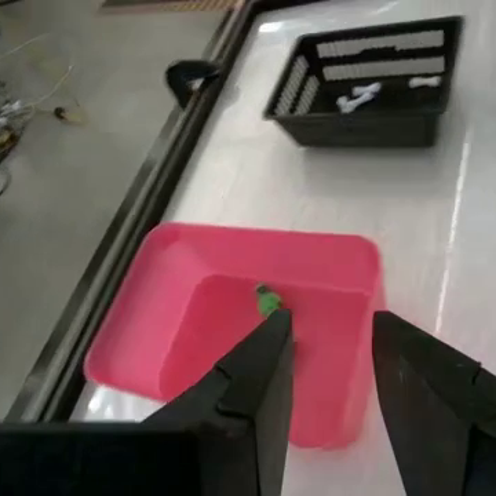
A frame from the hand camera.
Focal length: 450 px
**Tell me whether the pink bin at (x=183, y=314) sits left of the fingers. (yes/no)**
yes

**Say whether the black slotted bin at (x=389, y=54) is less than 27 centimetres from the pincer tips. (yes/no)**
no

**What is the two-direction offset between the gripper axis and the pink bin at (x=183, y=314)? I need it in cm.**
left 10.2 centimetres, then down 12.1 centimetres

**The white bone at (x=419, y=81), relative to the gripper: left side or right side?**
right

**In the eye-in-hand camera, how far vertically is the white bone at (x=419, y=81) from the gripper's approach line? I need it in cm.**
up 6.3 centimetres

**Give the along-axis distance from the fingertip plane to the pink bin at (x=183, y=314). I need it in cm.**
23.5 centimetres

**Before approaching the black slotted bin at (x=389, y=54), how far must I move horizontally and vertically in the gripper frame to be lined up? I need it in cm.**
right 7.7 centimetres, then up 8.7 centimetres

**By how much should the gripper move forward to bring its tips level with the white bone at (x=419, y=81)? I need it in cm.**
34.2 centimetres

